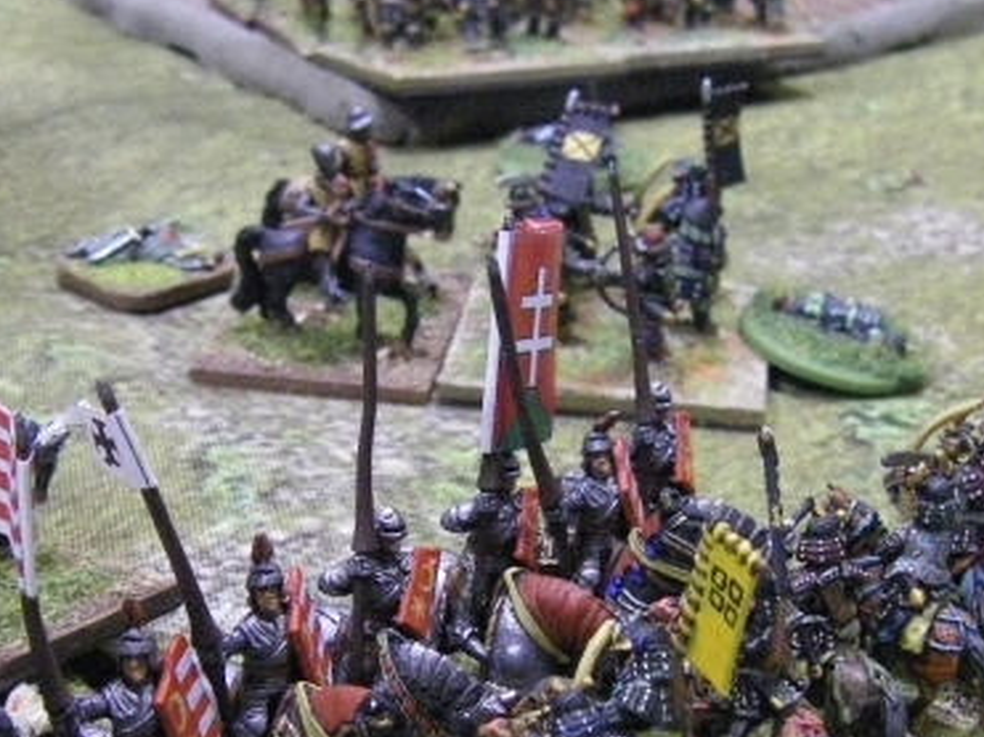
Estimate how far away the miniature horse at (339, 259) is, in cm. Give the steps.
Opposite edges: (236, 235), (451, 235)
True size ≈ 3.1 cm
Size in the image = 451 − 236 = 215 px
Focal length ≈ 2250 px
Distance = focal length × true size / size in the image = 2250 × 3.1 / 215 = 32.4 cm
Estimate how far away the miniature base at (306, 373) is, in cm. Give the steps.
Opposite edges: (188, 370), (467, 296)
True size ≈ 4.2 cm
Size in the image = √((467 − 188)² + (370 − 296)²) = 289 px
Distance = focal length × true size / size in the image = 2250 × 4.2 / 289 = 32.7 cm
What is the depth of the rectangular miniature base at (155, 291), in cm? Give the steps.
Opposite edges: (57, 282), (232, 283)
True size ≈ 2.8 cm
Size in the image = √((232 − 57)² + (283 − 282)²) = 175 px
Distance = focal length × true size / size in the image = 2250 × 2.8 / 175 = 36.0 cm
